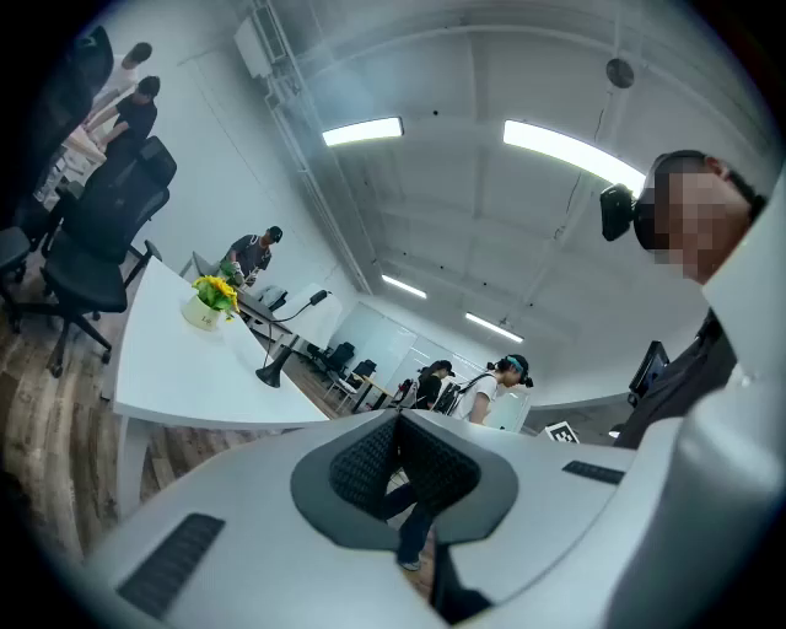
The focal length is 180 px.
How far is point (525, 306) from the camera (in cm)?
364.0
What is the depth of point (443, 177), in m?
2.434
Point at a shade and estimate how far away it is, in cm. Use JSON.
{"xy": [315, 324], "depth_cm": 56.2}
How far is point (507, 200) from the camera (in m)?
2.180
